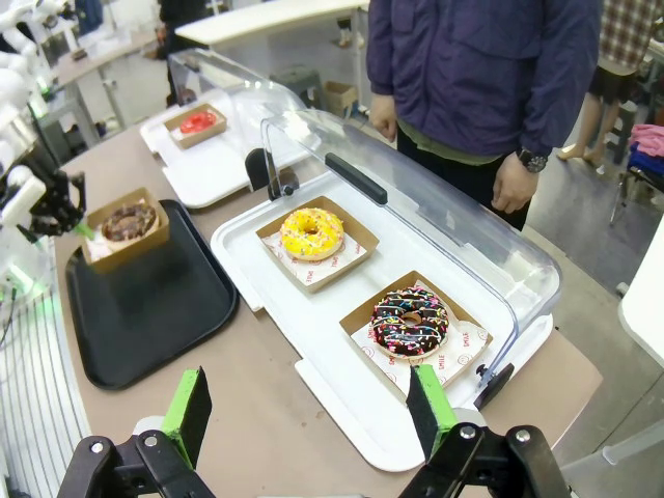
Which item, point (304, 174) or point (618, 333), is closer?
point (304, 174)

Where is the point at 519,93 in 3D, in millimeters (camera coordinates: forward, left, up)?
(483, -292, 253)

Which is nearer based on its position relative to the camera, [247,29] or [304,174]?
[304,174]

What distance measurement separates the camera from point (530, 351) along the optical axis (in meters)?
0.41

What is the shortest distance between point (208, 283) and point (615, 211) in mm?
1938

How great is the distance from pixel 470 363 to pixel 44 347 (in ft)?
2.44

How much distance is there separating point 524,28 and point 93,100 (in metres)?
2.88

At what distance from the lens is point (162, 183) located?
0.78 m

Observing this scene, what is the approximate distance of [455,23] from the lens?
0.46 m

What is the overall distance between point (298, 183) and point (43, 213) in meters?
0.44

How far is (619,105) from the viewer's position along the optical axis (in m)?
1.50

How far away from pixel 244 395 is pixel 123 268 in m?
0.35

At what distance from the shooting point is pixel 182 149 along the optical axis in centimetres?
84.2

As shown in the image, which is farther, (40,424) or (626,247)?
(626,247)

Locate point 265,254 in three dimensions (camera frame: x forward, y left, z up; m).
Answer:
(0.620, 0.101, 0.010)

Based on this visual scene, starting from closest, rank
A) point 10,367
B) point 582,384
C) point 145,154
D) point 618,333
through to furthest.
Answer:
1. point 582,384
2. point 10,367
3. point 145,154
4. point 618,333

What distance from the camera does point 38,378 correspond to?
0.54 metres

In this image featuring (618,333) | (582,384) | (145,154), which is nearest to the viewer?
(582,384)

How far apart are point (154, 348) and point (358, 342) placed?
0.30 meters

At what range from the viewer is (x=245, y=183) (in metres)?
0.71

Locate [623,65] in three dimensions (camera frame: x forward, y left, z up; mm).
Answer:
(1254, -1460, 960)

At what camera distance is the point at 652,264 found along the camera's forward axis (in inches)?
17.09

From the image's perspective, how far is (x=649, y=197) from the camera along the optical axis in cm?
149.2
